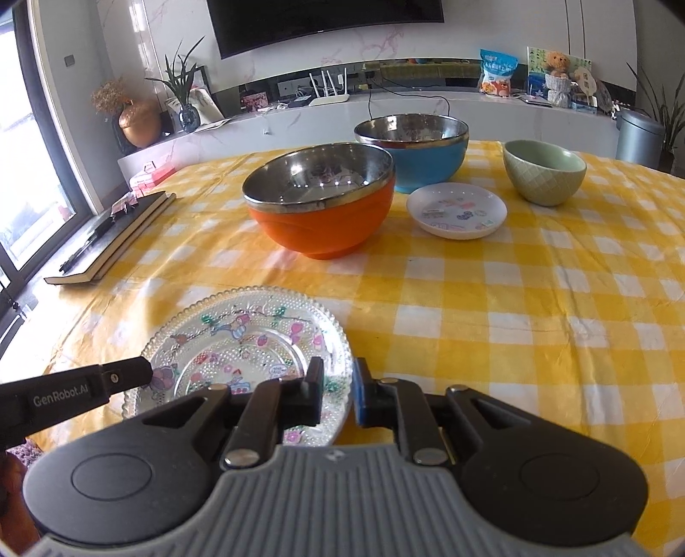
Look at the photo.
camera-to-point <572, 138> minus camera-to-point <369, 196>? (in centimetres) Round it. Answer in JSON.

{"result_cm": 86}

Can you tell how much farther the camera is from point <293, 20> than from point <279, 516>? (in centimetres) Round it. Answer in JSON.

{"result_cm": 112}

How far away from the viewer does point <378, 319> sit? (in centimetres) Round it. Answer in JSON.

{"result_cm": 21}

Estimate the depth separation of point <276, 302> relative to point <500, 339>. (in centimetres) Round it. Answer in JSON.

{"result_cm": 4}

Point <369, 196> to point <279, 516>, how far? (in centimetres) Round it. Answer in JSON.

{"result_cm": 20}

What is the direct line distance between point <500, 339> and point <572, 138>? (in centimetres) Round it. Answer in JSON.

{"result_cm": 151}

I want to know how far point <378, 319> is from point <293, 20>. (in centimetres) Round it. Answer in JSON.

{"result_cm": 165}

